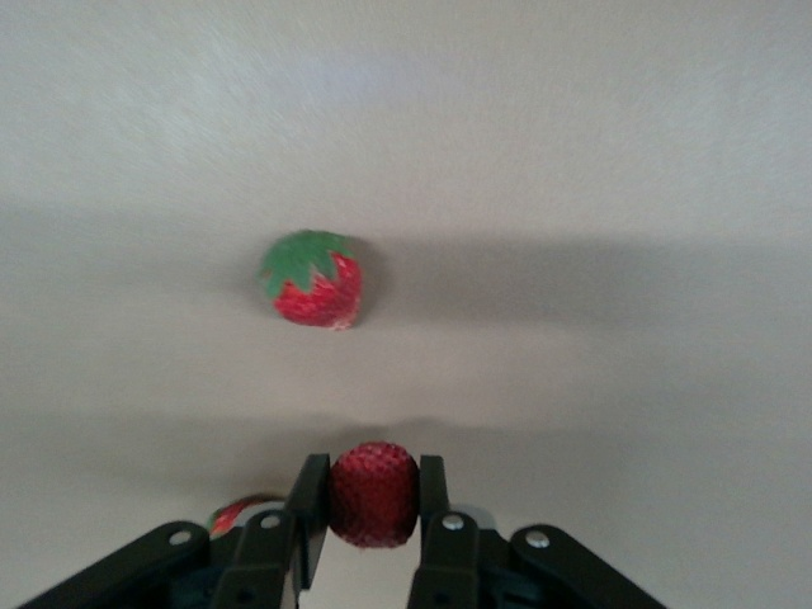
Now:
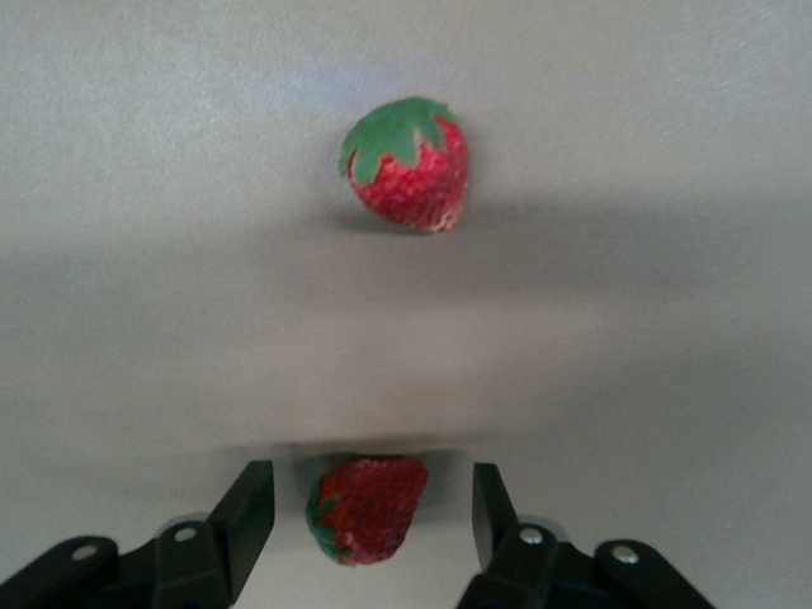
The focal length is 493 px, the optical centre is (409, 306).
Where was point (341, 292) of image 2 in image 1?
[256, 362]
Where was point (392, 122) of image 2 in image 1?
[297, 255]
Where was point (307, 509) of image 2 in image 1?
hidden
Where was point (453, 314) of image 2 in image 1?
[346, 390]
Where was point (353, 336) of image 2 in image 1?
[262, 398]
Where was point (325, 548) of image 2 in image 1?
hidden
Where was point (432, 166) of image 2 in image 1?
[324, 293]
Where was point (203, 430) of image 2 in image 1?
[127, 461]
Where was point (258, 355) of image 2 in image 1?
[181, 405]
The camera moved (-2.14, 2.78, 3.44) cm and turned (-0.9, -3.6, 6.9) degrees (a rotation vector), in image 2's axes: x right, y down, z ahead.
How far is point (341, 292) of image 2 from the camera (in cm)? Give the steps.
Match in image 1: (256, 362)
Lens distortion: small
Without the rotation = (256, 362) rotated by (0.9, 3.6, -6.9) degrees = (297, 369)
Disparity in y = 369 − 292 = 77 px
Pixels from centre = 369 − 306 = 63 px
Depth = (focal length × move down − pixels from centre × move ahead) / disparity = (493 × 2.78 − 63 × 3.44) / 77 = (1370.54 − 216.72) / 77 = 1153.82 / 77 = 15.0 cm
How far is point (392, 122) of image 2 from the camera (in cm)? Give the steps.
Match in image 1: (297, 255)
Lens distortion: small
Without the rotation = (297, 255) rotated by (0.9, 3.6, -6.9) degrees = (323, 260)
Disparity in y = 260 − 122 = 138 px
Pixels from centre = 260 − 306 = -46 px
Depth = (focal length × move down − pixels from centre × move ahead) / disparity = (493 × 2.78 − (-46) × 3.44) / 138 = (1370.54 − (-158.24)) / 138 = 1528.78 / 138 = 11.1 cm
